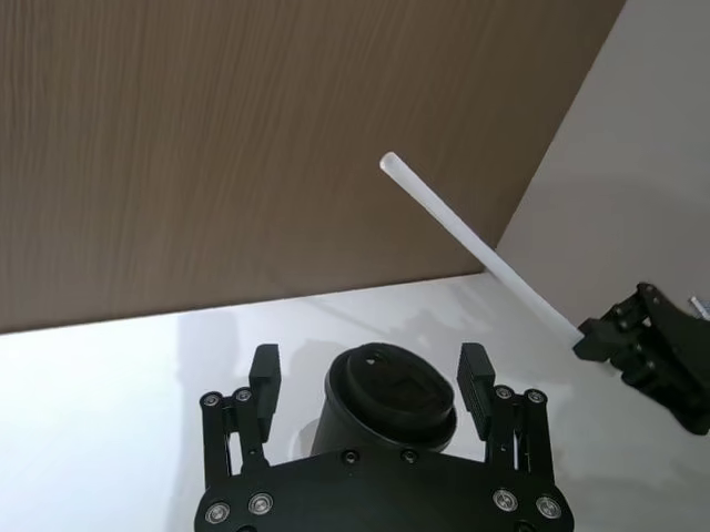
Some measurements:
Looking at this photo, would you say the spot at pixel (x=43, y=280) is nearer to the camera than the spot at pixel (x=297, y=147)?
Yes.
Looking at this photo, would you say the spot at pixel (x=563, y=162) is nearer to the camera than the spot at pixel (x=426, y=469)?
No.
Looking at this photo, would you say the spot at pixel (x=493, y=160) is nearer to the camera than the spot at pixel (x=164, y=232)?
No.
